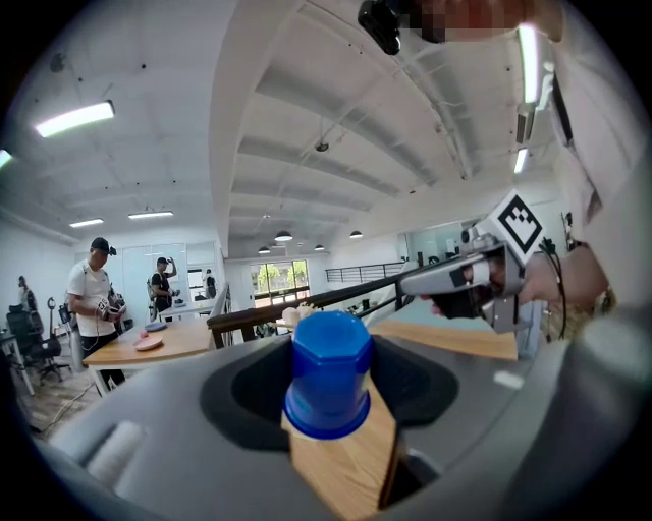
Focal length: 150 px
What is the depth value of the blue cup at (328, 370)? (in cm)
7 cm.
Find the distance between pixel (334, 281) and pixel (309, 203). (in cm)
368 cm.
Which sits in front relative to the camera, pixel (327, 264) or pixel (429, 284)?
Pixel (429, 284).
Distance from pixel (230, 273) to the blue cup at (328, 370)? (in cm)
728 cm.
